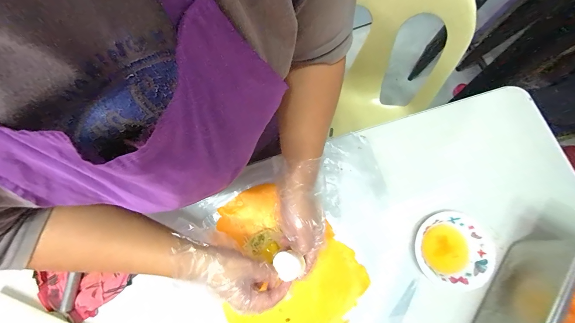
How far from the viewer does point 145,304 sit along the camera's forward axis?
0.432 metres

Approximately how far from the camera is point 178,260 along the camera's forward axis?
0.294 metres

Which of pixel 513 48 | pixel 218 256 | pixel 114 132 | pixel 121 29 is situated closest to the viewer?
pixel 121 29

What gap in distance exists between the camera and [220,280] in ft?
0.983

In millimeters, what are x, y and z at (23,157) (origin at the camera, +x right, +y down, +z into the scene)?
(-160, -2, 148)

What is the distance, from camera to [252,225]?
1.473ft

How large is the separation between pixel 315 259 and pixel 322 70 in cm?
26.6

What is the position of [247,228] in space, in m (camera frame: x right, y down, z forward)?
(-0.074, 0.124, 0.449)

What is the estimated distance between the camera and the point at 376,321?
1.349ft

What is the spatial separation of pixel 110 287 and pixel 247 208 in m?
0.266

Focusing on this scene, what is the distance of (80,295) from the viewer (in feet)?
1.372

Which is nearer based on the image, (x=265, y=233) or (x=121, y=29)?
(x=121, y=29)

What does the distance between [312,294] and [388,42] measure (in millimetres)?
656

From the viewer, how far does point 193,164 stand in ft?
0.555

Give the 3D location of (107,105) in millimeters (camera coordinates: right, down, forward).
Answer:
(-118, -37, 161)

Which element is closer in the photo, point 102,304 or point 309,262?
point 309,262

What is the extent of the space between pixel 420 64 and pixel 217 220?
1.329m

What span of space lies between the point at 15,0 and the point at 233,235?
40.0 centimetres

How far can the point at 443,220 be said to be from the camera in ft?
1.370

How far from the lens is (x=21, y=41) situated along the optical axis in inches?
4.47

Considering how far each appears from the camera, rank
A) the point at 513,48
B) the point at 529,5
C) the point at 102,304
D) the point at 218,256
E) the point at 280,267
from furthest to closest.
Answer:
the point at 513,48 → the point at 529,5 → the point at 102,304 → the point at 280,267 → the point at 218,256

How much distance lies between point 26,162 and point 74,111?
0.043 m

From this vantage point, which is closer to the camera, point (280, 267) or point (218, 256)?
point (218, 256)
